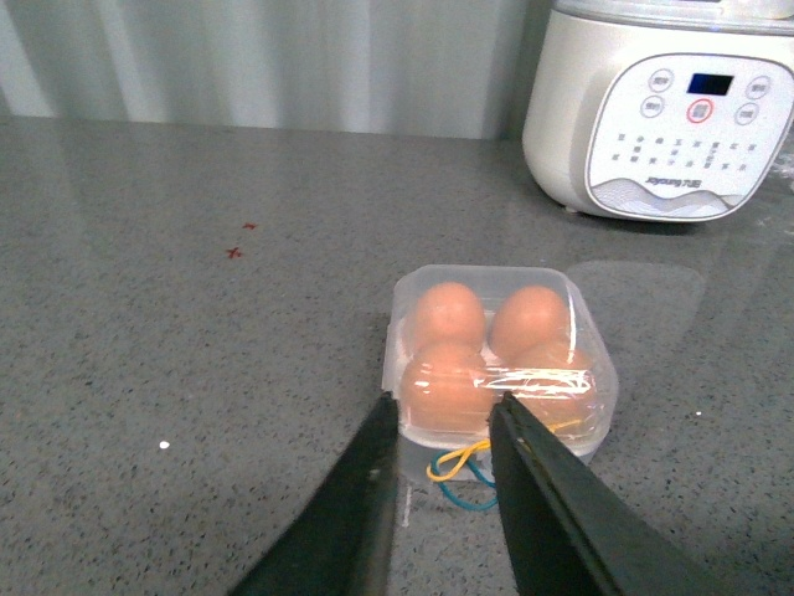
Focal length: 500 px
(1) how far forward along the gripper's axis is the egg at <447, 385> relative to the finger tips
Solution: 85 mm
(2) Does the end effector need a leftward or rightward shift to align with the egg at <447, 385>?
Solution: Right
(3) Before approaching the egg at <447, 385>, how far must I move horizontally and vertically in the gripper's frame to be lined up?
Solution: Right 12 mm and down 63 mm
